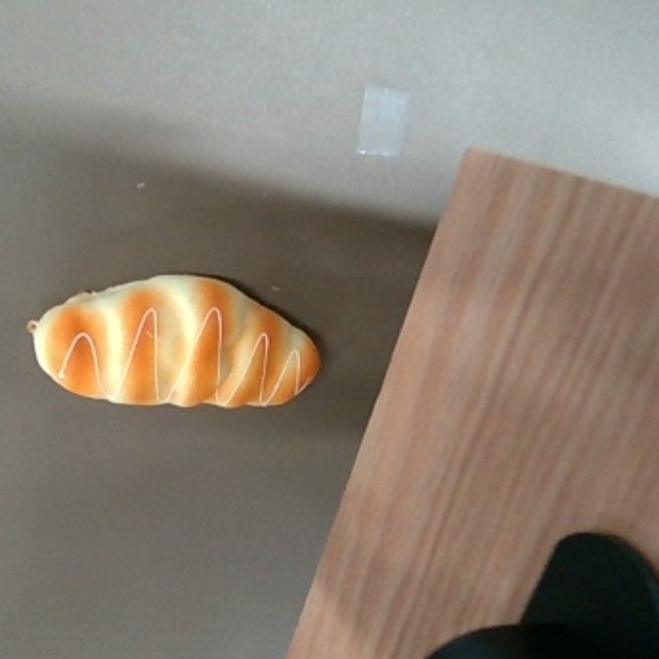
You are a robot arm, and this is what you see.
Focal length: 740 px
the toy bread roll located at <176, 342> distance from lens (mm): 329
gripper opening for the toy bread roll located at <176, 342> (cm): 6.0
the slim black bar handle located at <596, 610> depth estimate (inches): 5.2
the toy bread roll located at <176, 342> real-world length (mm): 134
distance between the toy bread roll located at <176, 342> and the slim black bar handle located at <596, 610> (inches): 9.2
